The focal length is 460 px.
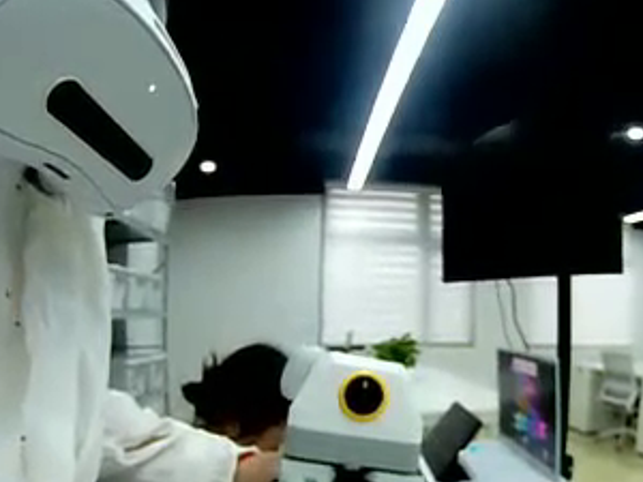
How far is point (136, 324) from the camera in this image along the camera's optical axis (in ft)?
9.363

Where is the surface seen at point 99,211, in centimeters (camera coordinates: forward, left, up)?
(23.9, 12.6, 2.4)

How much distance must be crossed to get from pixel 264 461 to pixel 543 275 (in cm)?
73.1

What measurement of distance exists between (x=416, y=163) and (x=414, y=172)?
7.78 inches

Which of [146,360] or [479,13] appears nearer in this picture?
[479,13]

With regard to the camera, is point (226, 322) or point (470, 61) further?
point (226, 322)

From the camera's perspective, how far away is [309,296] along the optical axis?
14.869 ft

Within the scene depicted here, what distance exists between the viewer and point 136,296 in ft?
8.116

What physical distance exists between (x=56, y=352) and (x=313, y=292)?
14.352ft

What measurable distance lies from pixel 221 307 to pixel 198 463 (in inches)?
168.40

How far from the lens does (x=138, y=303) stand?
8.258ft

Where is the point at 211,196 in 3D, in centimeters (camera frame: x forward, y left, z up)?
(479.1, 117.9, 51.9)

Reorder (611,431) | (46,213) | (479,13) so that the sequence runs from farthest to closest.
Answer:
(611,431)
(479,13)
(46,213)

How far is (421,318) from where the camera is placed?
453.3 centimetres

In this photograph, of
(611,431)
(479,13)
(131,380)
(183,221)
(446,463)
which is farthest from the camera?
(183,221)

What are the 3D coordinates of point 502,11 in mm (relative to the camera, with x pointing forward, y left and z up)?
(2196, -915, 1360)

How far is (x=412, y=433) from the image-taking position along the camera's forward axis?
0.220 m

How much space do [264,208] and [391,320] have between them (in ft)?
5.733

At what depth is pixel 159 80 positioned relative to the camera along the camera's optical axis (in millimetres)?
188

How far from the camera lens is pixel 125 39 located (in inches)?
6.24

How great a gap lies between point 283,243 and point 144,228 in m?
2.074

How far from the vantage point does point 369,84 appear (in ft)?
10.437

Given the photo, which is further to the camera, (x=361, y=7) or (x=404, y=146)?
(x=404, y=146)
